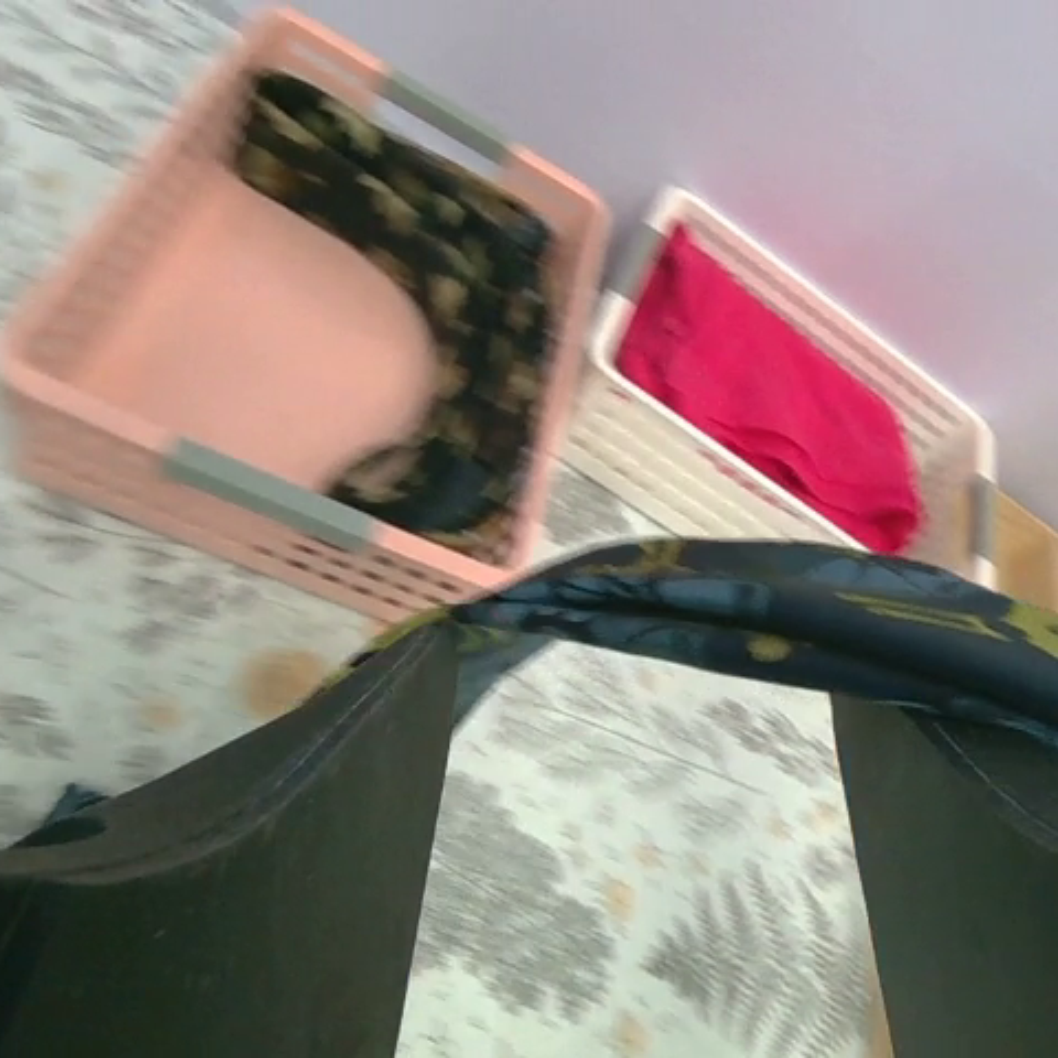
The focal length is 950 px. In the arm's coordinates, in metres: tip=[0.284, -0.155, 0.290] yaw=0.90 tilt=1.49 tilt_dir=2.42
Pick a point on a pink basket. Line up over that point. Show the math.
Pink basket: pixel (219, 362)
Where the gripper would land: (238, 961)
Gap right in the picture ~ -0.075 m
Gap up in the picture ~ 0.268 m
Picture right, in the arm's axes = (cos(yaw), sin(yaw)) = (cos(0.90), sin(0.90)) = (0.622, 0.783)
Picture up, in the arm's axes = (-sin(yaw), cos(yaw)) = (-0.783, 0.622)
Move = gap right * picture right + gap up * picture up = -0.075 * (0.622, 0.783) + 0.268 * (-0.783, 0.622) = (-0.256, 0.108) m
New position = tip + move = (0.284, -0.155) + (-0.256, 0.108) = (0.028, -0.047) m
Length of the move = sqrt((-0.256)**2 + 0.108**2) = 0.278 m
Lined up before the move (within 0.02 m)? 0.278 >= 0.02, so no
